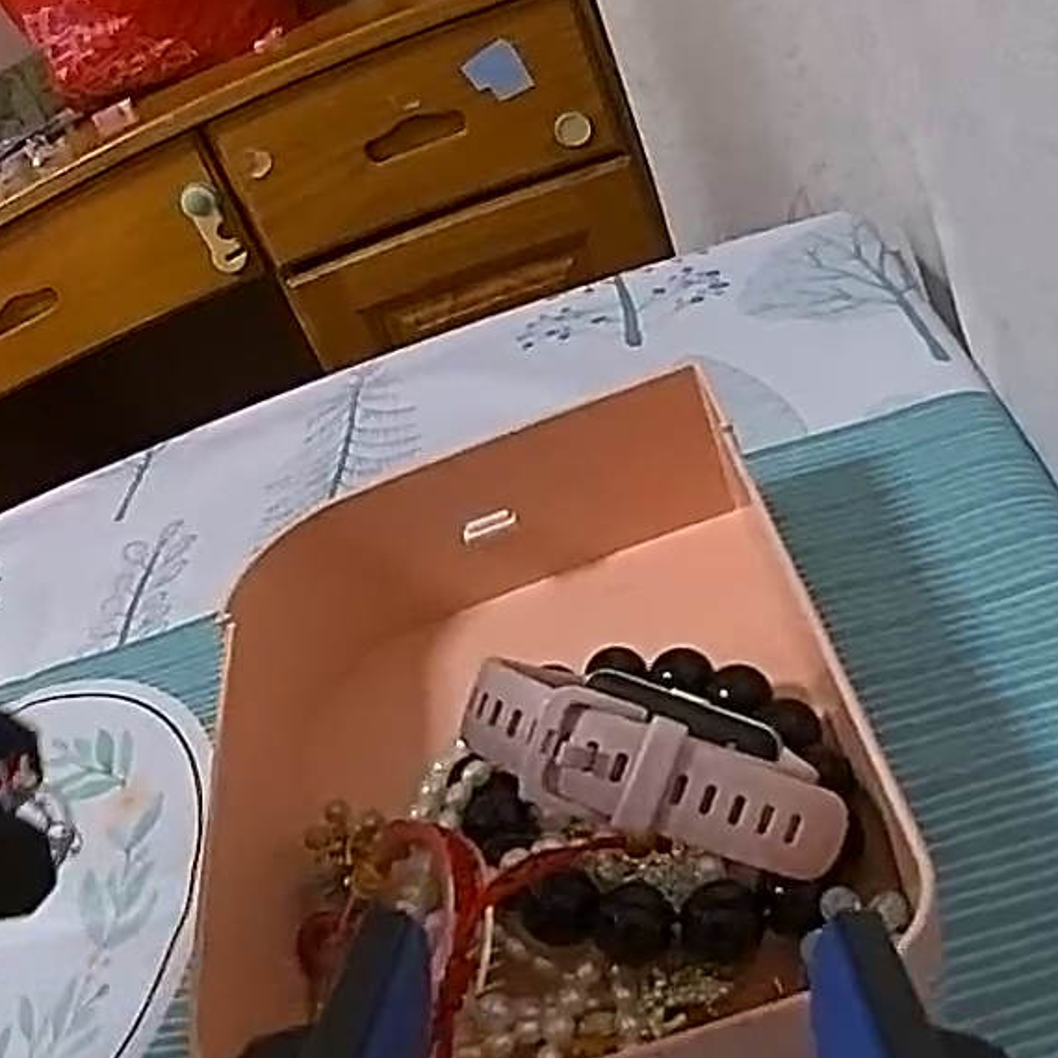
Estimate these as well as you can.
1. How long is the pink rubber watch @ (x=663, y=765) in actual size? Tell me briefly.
Around 6.9 cm long.
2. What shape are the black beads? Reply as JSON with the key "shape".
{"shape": "round"}
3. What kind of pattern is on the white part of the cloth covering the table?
Trees
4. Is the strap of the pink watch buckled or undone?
Buckled
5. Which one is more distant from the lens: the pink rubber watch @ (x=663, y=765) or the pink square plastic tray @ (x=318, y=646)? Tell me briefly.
Probably the pink square plastic tray.
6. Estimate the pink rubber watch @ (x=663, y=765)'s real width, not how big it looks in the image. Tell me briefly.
About 2.0 cm.
